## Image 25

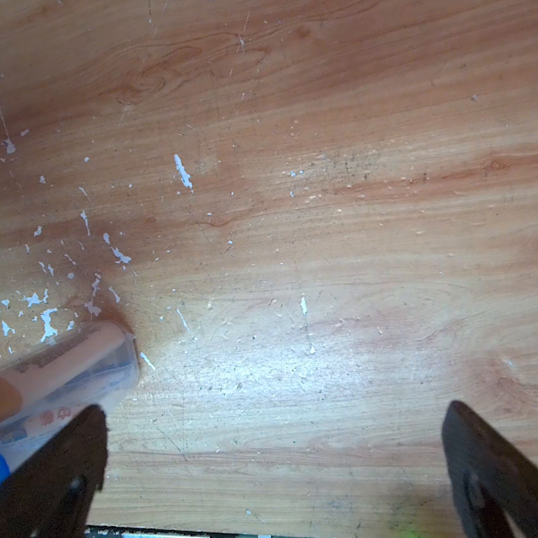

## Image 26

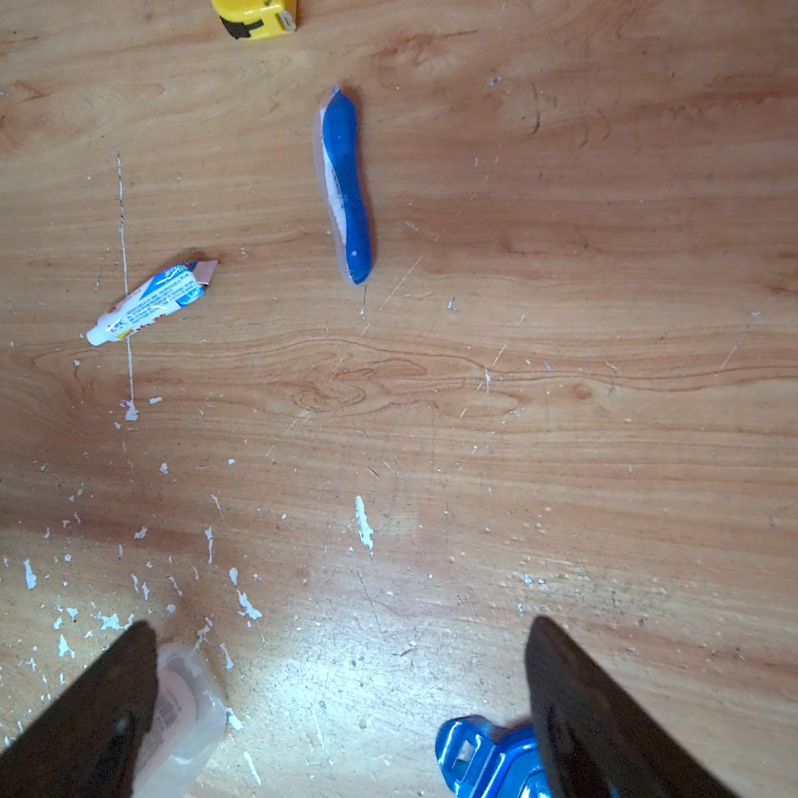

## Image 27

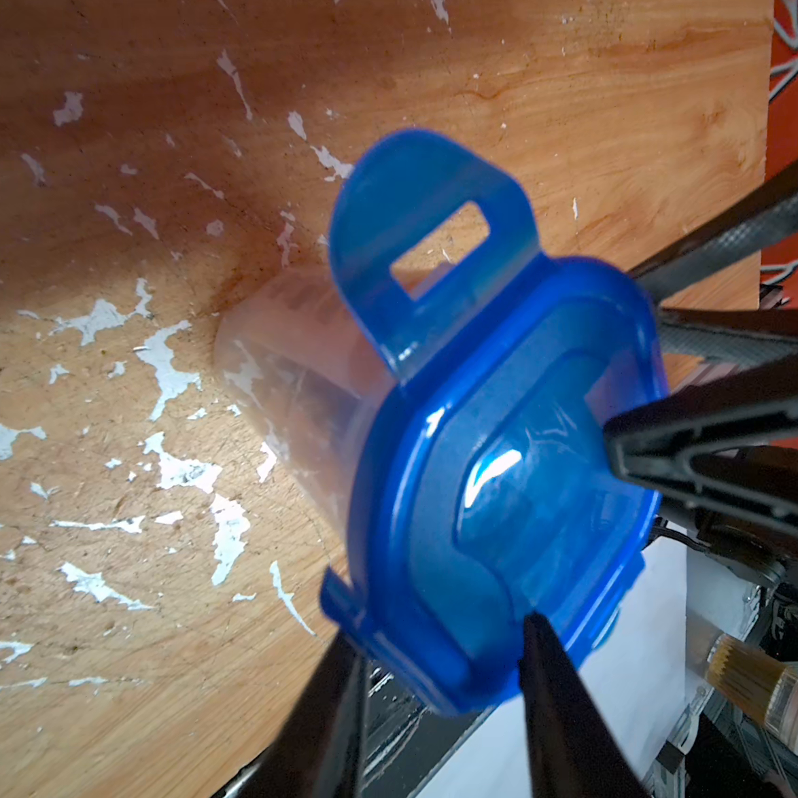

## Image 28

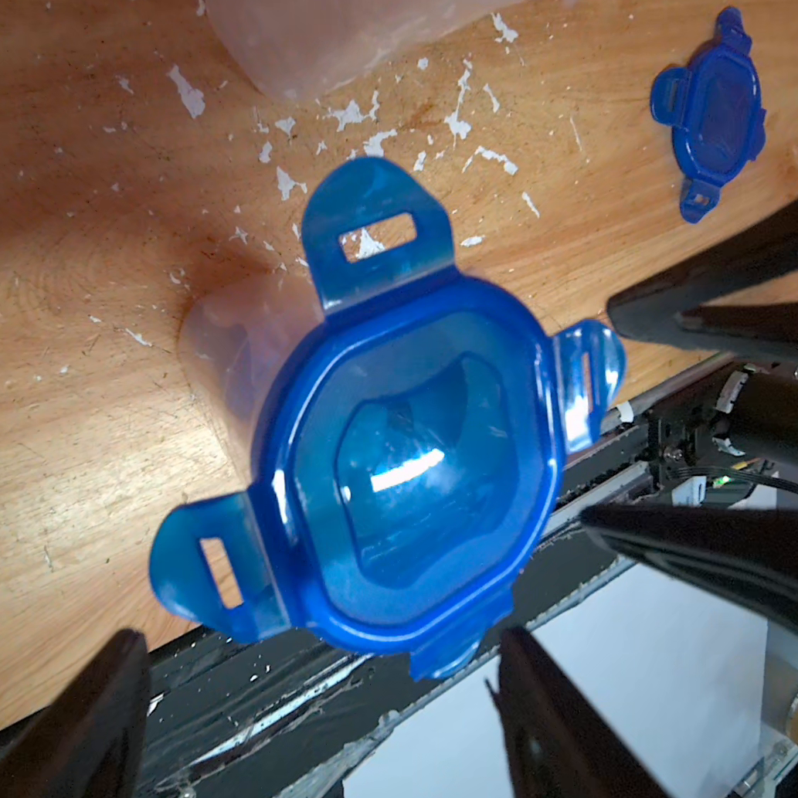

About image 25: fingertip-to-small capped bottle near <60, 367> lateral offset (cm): left: 14.9
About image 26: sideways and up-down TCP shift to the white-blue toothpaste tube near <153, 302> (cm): left: 12.2 / up: 0.7
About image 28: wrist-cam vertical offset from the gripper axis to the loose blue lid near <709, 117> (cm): up: 6.6
